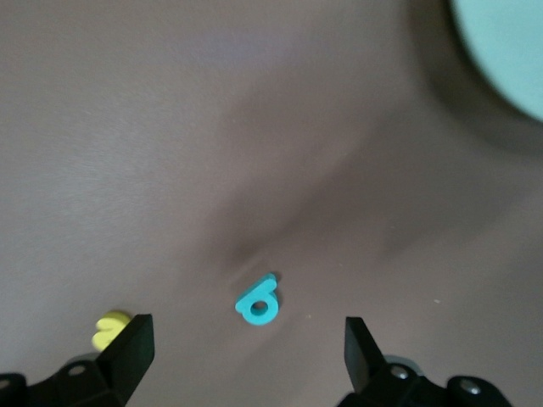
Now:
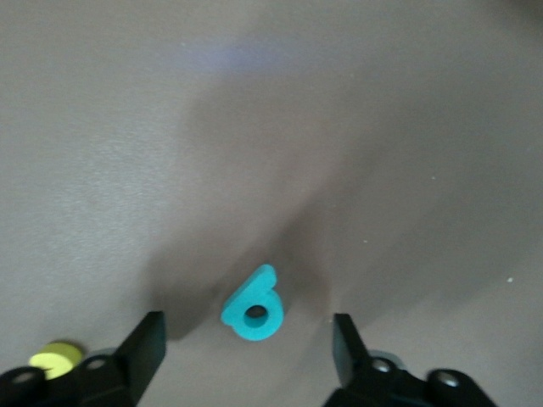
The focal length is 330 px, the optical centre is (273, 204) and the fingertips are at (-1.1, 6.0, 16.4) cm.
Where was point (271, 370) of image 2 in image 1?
[265, 346]
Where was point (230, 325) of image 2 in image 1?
[241, 312]
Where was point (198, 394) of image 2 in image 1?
[210, 359]
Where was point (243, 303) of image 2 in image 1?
[252, 298]
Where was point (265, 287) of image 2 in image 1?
[268, 289]
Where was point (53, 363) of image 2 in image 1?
[113, 326]
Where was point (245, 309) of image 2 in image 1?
[252, 302]
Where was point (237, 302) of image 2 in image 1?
[248, 297]
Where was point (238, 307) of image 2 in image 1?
[247, 301]
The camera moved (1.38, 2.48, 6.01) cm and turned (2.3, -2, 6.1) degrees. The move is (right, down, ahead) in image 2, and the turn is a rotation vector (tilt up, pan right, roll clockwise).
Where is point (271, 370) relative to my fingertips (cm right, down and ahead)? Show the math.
Same point in image 1: (265, 346)
Lens distortion: small
Corrected for the turn = (265, 346) rotated by (-2.3, 2, -6.1) degrees = (293, 361)
Parallax in x = 293 - 271 = 22 px
Pixels from centre = 293 - 273 = 20 px
Depth = (focal length * move right - pixels from centre * move ahead) / parallax = (330 * 1.38 - 20 * 6.01) / 22 = (455.4 - 120.2) / 22 = 335.2 / 22 = 15.2 cm
Right of the camera = (x - centre x) * depth / focal length = (271 - 273) * 15.2 / 330 = -0.1 cm
Down from the camera = (y - centre y) * depth / focal length = (370 - 204) * 15.2 / 330 = 7.6 cm
From the fingertips = (right, down, depth) - fingertips = (-0.1, 7.6, 15.2) - (-1.1, 6.0, 16.4) = (1.0, 1.6, -1.2) cm
Between the fingers? maybe
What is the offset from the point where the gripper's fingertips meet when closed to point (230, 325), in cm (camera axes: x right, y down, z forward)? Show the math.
Same point in image 1: (241, 312)
Lens distortion: small
Corrected for the turn = (241, 312) rotated by (-2.3, 2, -6.1) degrees = (265, 329)
Parallax in x = 265 - 230 = 35 px
Pixels from centre = 265 - 273 = -8 px
Depth = (focal length * move right - pixels from centre * move ahead) / parallax = (330 * 1.38 - (-8) * 6.01) / 35 = (455.4 - (-48.08)) / 35 = 503.48 / 35 = 14.4 cm
Right of the camera = (x - centre x) * depth / focal length = (230 - 273) * 14.4 / 330 = -1.9 cm
Down from the camera = (y - centre y) * depth / focal length = (325 - 204) * 14.4 / 330 = 5.3 cm
From the fingertips = (right, down, depth) - fingertips = (-1.9, 5.3, 14.4) - (-1.1, 6.0, 16.4) = (-0.8, -0.7, -2.0) cm
Between the fingers? yes
